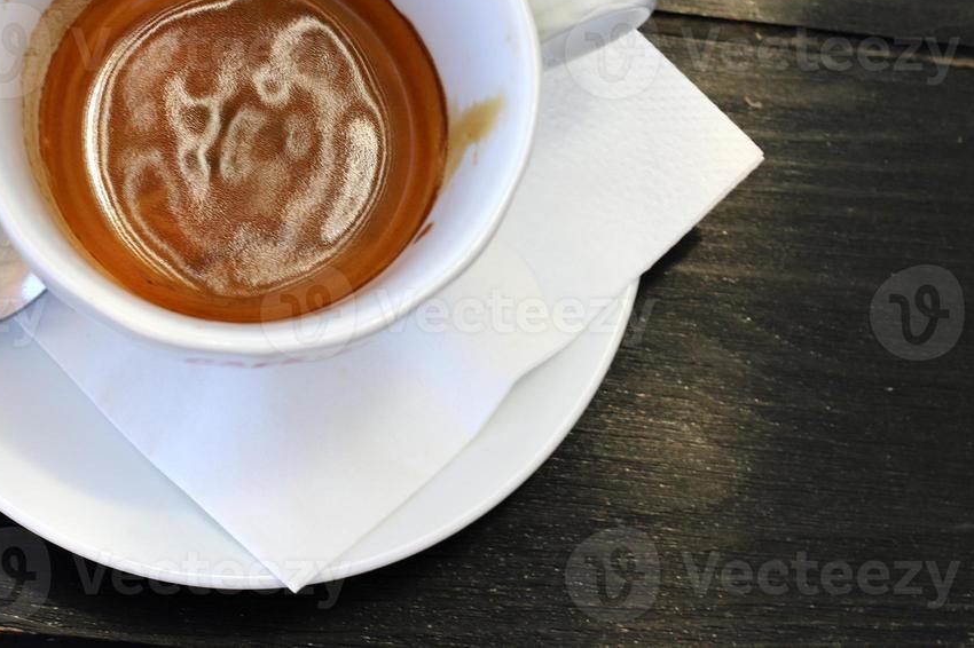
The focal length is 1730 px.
In this image, the depth of the white paper napkin at (x=460, y=339) is roughly 26.7 cm.
The range from the camera to the white saucer at (x=34, y=400) is 27.0 cm.
From the viewpoint of this photo, the surface at (x=246, y=2) is 27.7 cm away.
In the real scene, the white saucer at (x=34, y=400) and the white paper napkin at (x=460, y=339) are separated by 6.7 cm, point to point.
The distance from the camera to the surface at (x=134, y=162) is 27.4 cm.
Along the camera's viewing axis, the surface at (x=374, y=393) is 26.8 cm out.
